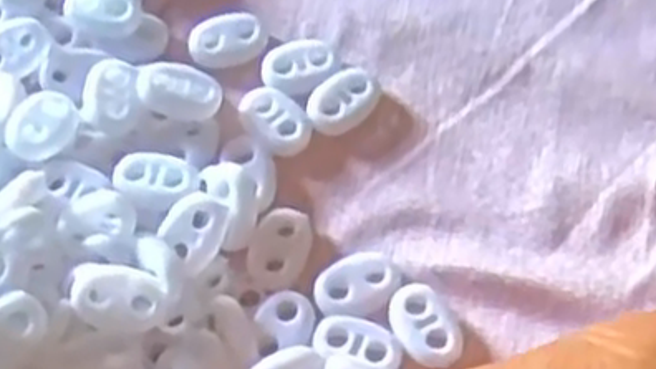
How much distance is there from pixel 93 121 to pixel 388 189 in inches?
3.22

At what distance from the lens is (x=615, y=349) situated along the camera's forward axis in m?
0.201

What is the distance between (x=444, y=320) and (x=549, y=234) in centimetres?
4.0

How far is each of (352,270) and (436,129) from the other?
51 millimetres

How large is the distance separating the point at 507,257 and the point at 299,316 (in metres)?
0.058

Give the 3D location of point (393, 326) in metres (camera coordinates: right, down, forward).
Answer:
(0.016, 0.036, 0.282)

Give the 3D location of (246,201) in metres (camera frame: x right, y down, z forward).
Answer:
(-0.021, 0.004, 0.291)

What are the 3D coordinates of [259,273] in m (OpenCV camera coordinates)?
(-0.018, 0.023, 0.289)

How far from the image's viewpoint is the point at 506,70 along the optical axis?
12.63 inches

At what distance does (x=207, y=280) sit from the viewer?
0.949 ft

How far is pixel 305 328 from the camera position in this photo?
0.282 m

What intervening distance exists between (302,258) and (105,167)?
0.198 feet

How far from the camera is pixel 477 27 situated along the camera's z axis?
326 mm

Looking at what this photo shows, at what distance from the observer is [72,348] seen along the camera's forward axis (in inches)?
10.31

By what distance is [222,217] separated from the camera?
28.7cm

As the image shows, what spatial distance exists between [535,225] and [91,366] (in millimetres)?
121

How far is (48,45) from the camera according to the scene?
318 millimetres

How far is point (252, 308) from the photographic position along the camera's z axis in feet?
0.953
